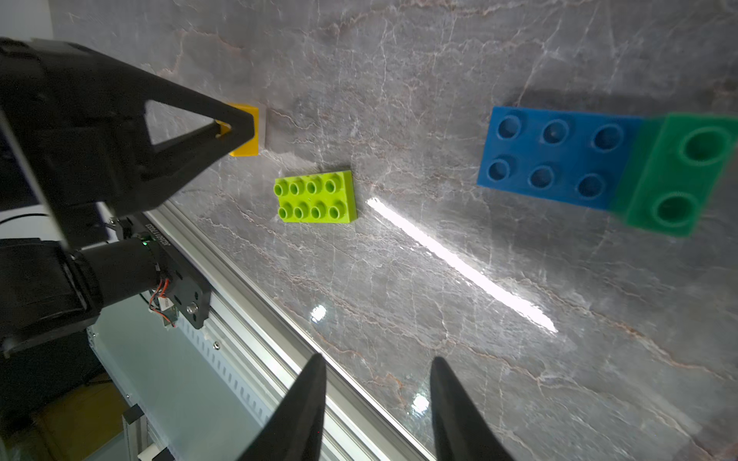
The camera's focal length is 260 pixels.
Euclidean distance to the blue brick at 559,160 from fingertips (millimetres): 102
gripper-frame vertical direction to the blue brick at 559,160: up
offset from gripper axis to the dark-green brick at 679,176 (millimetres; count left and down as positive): [-85, -66]
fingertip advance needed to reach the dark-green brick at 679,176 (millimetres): 9
